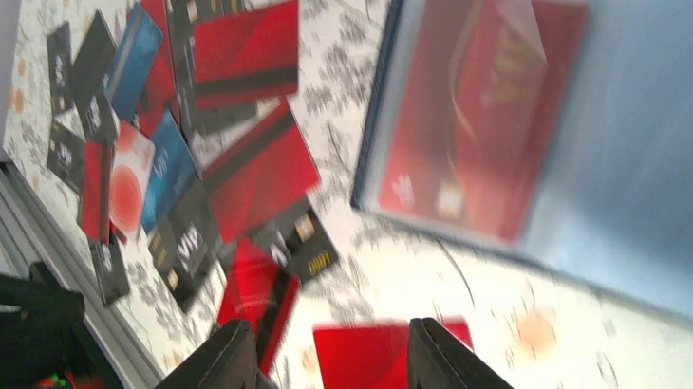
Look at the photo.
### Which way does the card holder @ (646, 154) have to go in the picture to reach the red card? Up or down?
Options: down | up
down

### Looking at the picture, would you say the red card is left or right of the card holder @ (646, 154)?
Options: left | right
left

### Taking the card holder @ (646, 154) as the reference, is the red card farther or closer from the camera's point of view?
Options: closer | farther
farther

